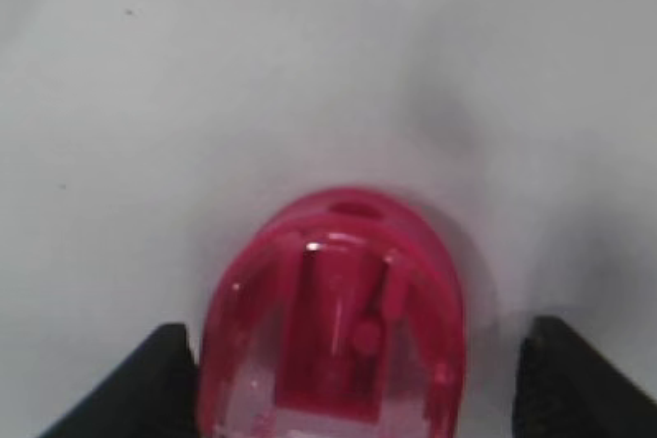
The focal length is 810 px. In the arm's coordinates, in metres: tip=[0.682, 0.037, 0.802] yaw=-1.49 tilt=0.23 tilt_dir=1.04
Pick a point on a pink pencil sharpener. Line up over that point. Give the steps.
Pink pencil sharpener: pixel (328, 335)
Where the gripper would land: (350, 343)
Gap right in the image ≈ -0.002 m
Gap up in the image ≈ 0.006 m
Image right, in the arm's axes = (cos(yaw), sin(yaw)) = (cos(-1.49), sin(-1.49)) = (0.081, -0.997)
Image up, in the arm's axes = (-sin(yaw), cos(yaw)) = (0.997, 0.081)
Move = gap right × image right + gap up × image up = -0.002 × (0.081, -0.997) + 0.006 × (0.997, 0.081) = (0.006, 0.002) m
Goal = tip + move = (0.682, 0.037) + (0.006, 0.002) = (0.688, 0.039) m
Length of the move = √(0.006² + 0.002²) = 0.006 m
Lined up already (within 0.02 m)? 0.006 < 0.02, so yes
